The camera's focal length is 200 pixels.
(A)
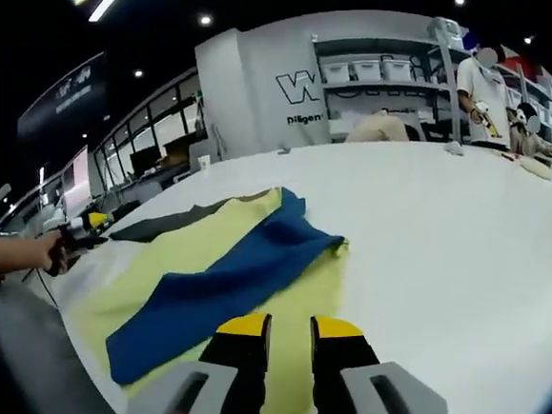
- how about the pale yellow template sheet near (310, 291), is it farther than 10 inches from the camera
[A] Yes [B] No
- B
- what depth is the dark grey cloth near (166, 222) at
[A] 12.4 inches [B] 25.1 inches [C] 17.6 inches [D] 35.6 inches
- C
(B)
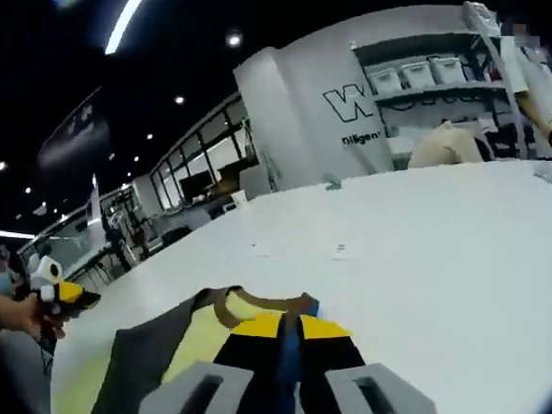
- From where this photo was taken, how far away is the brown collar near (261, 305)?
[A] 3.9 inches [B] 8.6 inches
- B
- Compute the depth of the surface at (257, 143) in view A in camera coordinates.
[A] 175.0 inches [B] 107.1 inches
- B
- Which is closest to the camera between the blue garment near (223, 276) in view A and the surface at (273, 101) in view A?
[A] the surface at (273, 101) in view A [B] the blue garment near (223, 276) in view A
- B
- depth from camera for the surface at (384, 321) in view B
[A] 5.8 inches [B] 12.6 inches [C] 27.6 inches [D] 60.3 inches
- A
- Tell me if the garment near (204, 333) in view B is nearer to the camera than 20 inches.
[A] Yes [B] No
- A
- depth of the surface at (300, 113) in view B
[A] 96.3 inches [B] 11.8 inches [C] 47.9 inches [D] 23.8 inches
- A
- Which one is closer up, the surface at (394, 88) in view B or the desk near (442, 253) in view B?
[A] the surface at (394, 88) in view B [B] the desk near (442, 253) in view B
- B
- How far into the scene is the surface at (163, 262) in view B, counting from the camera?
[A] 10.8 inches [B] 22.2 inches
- B
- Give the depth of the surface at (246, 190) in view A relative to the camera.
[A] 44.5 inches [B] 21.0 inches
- B
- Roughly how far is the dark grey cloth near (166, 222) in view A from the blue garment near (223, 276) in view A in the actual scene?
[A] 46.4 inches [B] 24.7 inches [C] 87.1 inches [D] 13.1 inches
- D
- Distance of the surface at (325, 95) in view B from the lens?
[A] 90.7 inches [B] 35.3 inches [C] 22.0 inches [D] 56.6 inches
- A
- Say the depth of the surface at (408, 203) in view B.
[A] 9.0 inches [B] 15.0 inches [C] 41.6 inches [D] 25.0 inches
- B
